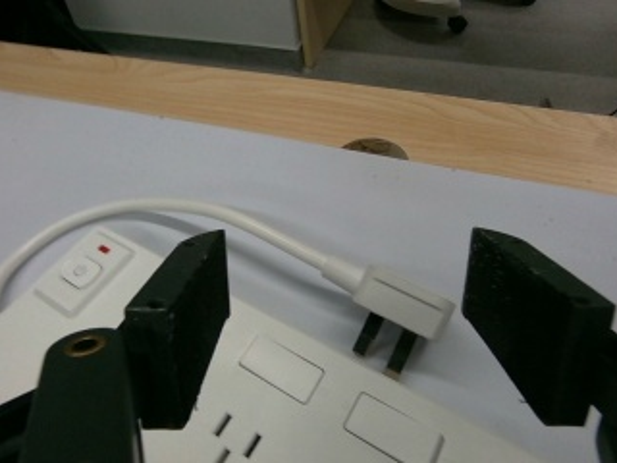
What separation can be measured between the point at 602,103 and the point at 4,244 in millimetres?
1510

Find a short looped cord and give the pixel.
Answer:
(143, 207)

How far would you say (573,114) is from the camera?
291mm

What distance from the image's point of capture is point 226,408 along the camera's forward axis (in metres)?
0.146

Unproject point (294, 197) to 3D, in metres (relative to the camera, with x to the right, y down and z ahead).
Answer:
(-0.008, -0.019, 0.239)

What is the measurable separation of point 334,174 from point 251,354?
126 millimetres

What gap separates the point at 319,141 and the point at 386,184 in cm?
8.2

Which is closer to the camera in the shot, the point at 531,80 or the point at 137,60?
the point at 137,60

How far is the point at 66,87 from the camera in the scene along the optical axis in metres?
0.378

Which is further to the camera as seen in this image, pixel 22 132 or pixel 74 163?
pixel 22 132

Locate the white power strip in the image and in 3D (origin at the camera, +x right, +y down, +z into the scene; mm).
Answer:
(290, 384), at (-6, 54, 148)

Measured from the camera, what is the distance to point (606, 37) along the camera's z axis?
4.785ft

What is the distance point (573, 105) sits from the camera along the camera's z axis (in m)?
1.250

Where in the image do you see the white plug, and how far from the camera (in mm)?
[400, 309], 154 mm

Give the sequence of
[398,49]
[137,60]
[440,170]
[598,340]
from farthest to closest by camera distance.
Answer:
[398,49] → [137,60] → [440,170] → [598,340]

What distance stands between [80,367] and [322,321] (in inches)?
5.37

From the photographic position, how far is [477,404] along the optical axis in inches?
6.37

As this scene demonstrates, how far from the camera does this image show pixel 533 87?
1.318 metres

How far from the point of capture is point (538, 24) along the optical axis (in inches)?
61.04

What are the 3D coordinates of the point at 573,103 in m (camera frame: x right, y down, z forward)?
(0.803, -0.389, 1.254)
